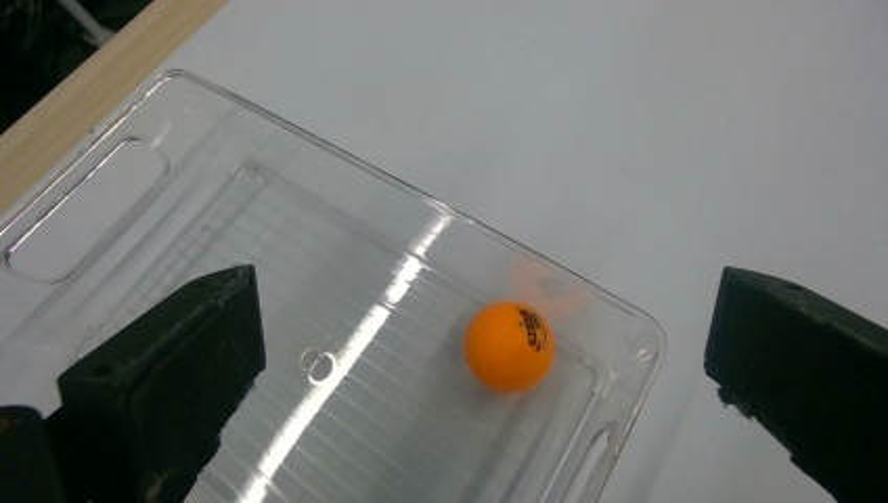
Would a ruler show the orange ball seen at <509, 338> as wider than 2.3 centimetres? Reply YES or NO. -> YES
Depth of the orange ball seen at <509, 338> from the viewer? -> About 19 centimetres
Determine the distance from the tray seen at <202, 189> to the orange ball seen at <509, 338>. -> About 22 centimetres
